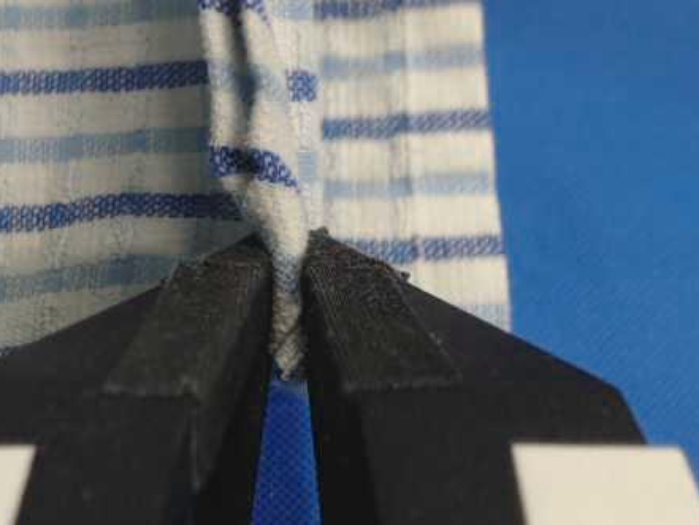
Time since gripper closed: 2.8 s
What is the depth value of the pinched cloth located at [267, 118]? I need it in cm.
around 15.0 centimetres
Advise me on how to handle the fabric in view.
Hold it gently and avoid snagging the weave.
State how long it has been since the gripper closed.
2.8 s
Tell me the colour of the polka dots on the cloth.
It has blue stripes, not polka dots.
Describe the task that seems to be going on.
A gripper is pinching a cloth, perhaps to lift or fold it.
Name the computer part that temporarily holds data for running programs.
RAM
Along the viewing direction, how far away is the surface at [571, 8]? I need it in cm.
around 19.6 centimetres
